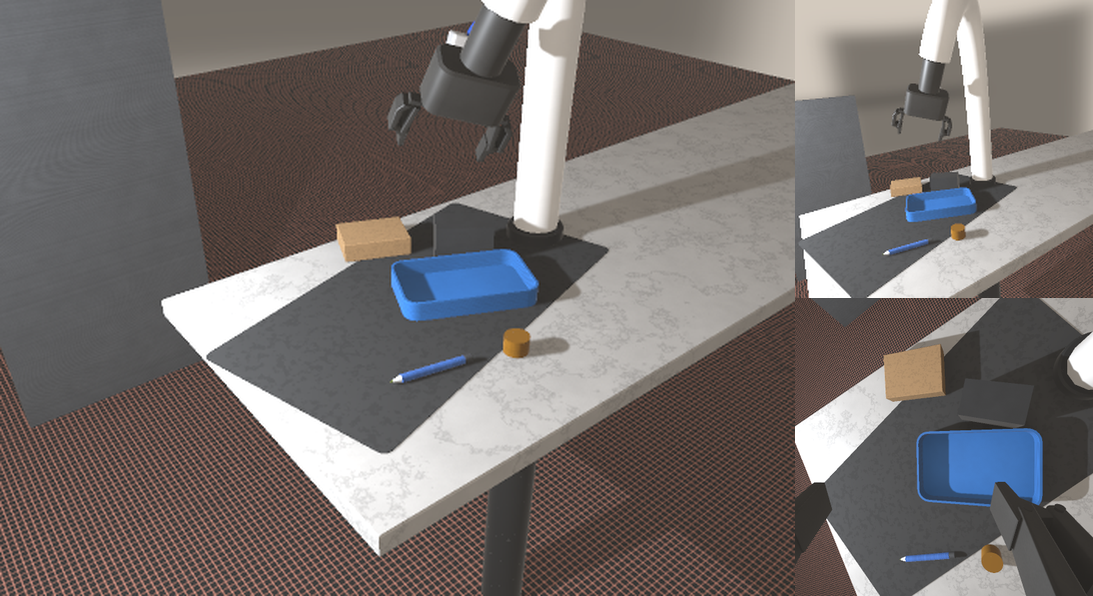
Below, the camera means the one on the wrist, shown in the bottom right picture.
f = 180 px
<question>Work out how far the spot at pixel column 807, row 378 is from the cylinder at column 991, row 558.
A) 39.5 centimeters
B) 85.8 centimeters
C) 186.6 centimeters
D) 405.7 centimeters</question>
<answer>C)</answer>
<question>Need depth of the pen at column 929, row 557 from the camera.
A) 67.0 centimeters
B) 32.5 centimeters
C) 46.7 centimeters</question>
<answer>B)</answer>
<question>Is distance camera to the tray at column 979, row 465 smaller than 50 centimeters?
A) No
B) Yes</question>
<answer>B)</answer>
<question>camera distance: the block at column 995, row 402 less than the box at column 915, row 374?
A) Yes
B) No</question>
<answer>A)</answer>
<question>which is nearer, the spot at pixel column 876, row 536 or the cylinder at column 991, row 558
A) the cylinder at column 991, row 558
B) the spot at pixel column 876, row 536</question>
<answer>A)</answer>
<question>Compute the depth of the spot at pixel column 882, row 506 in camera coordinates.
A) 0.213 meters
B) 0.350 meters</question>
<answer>B)</answer>
